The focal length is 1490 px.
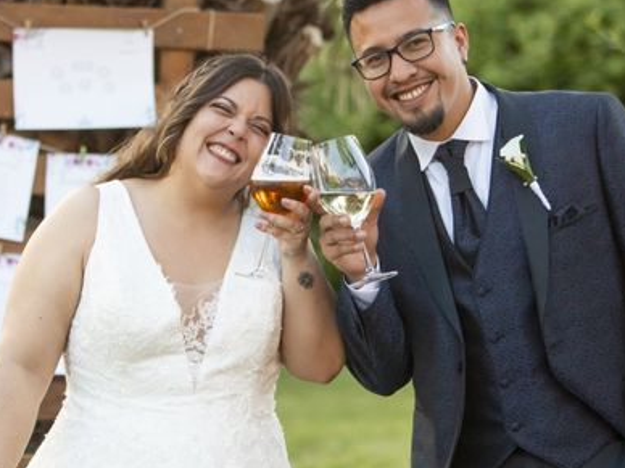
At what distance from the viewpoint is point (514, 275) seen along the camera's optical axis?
3.16 m

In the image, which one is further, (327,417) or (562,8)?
(562,8)

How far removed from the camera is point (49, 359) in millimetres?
3269

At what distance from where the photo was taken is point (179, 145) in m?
3.46

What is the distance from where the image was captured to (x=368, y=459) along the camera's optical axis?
385 inches

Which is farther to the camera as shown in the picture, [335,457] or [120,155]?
[335,457]

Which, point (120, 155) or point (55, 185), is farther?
point (55, 185)

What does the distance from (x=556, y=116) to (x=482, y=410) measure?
66cm

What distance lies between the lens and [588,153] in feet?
10.6

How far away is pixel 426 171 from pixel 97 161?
4.46 ft

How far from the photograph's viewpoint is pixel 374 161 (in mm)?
3460

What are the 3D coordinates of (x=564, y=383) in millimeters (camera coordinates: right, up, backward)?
(529, -314, -3142)

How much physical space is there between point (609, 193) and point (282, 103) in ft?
2.54

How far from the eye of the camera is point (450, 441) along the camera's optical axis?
3205mm

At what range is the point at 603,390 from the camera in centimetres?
316

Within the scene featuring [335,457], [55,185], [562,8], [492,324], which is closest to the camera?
[492,324]

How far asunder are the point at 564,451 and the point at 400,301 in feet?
1.56

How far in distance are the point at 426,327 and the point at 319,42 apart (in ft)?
6.28

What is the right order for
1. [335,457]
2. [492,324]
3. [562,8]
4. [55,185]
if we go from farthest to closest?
[562,8], [335,457], [55,185], [492,324]

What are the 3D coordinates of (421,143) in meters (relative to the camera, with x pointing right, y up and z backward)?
(0.24, 0.20, -3.32)

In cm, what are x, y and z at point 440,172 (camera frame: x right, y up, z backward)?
(28, 14, -331)

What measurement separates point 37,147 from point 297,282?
4.30 ft

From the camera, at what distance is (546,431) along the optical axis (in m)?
3.14
